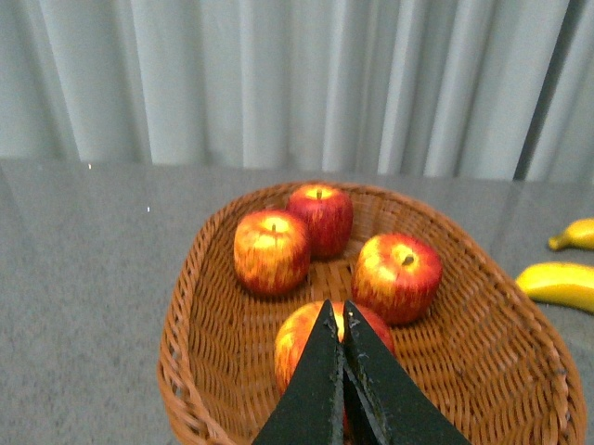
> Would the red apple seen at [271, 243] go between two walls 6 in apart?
yes
